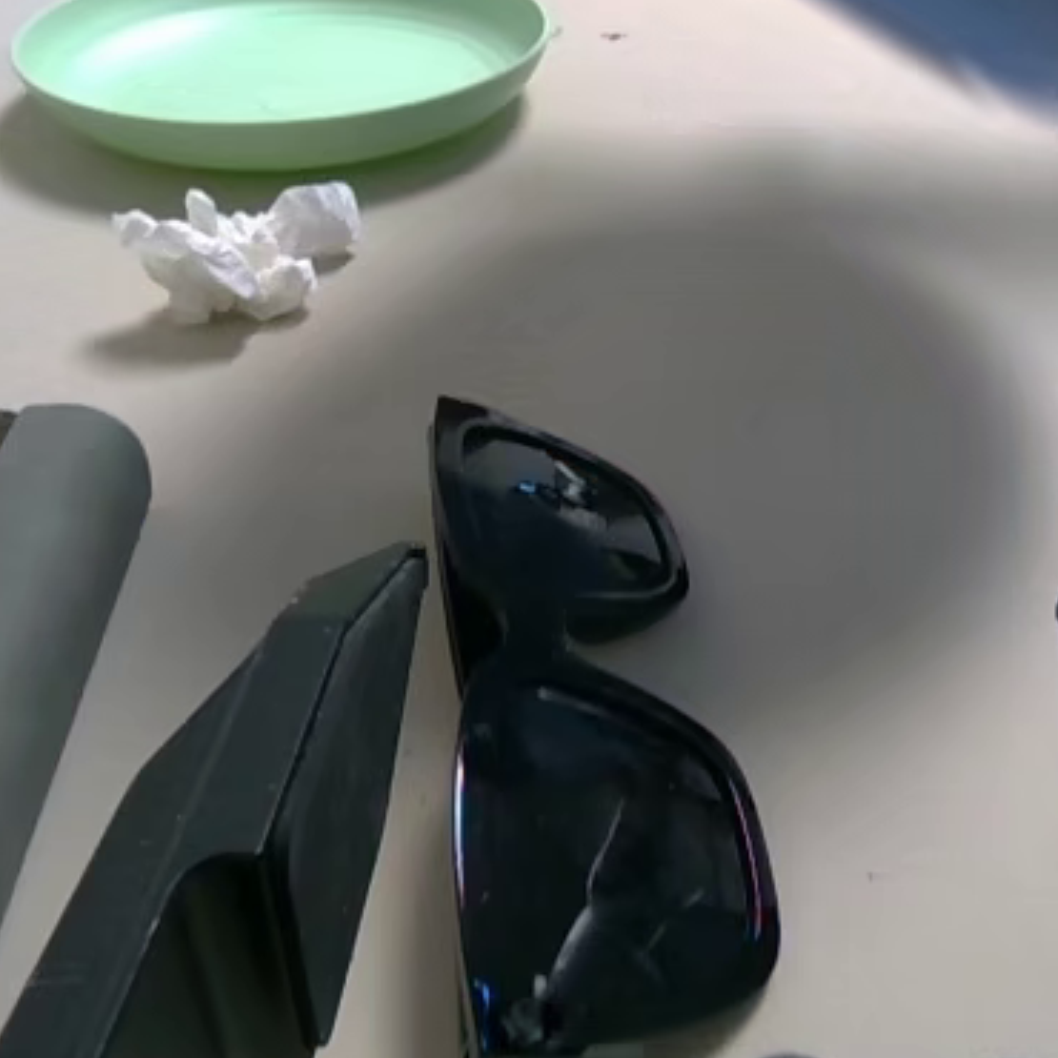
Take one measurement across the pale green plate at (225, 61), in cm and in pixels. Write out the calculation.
Physical size ≈ 18.1 cm
Edges: (15, 61), (539, 61)
Apparent size = 539 − 15 = 524 px
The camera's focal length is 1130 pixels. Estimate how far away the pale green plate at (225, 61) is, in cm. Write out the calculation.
Depth = focal length × physical size ÷ apparent size = 1130 × 18.1 ÷ 524 = 39.0 cm
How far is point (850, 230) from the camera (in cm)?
36.2
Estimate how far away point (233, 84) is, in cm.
41.2
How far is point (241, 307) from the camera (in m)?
0.31
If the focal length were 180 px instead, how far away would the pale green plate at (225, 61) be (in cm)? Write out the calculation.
Depth = focal length × physical size ÷ apparent size = 180 × 18.1 ÷ 524 = 6.2 cm
